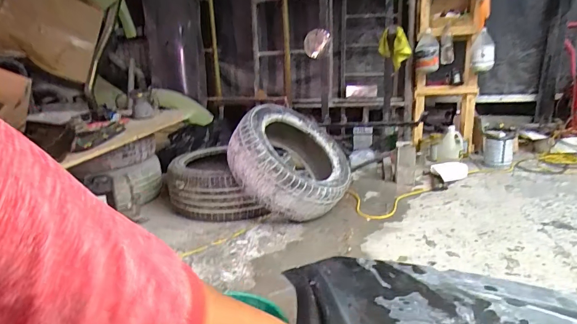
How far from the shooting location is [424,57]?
2.510 meters

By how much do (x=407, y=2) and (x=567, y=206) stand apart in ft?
5.484

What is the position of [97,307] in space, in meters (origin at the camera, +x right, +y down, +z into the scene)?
(-0.114, 0.087, 0.213)

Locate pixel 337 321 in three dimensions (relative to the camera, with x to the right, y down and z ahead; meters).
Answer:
(0.086, 0.281, 0.630)

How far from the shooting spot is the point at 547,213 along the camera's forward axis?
5.450ft

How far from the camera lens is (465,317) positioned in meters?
0.607

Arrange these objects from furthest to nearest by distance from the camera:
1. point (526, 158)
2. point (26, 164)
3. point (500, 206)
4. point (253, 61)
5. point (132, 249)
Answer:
1. point (253, 61)
2. point (526, 158)
3. point (500, 206)
4. point (132, 249)
5. point (26, 164)

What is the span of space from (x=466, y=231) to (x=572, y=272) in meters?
0.382

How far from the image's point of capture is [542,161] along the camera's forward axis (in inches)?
92.56

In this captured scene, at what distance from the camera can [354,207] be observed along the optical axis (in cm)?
181.0

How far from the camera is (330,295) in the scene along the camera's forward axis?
692 millimetres

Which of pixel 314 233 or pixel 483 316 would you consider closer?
pixel 483 316

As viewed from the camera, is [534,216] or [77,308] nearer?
[77,308]

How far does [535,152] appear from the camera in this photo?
2.432 meters

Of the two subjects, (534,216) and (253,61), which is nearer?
(534,216)

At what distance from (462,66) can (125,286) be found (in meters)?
2.725

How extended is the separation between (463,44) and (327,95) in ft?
3.299

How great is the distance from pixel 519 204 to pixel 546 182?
0.424 m

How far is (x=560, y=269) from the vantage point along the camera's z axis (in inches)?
49.27

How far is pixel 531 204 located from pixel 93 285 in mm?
2038

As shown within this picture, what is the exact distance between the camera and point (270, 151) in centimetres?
153.5

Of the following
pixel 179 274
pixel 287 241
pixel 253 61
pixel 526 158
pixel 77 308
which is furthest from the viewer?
pixel 253 61

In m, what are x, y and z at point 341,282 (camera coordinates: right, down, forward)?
(0.109, 0.250, 0.743)
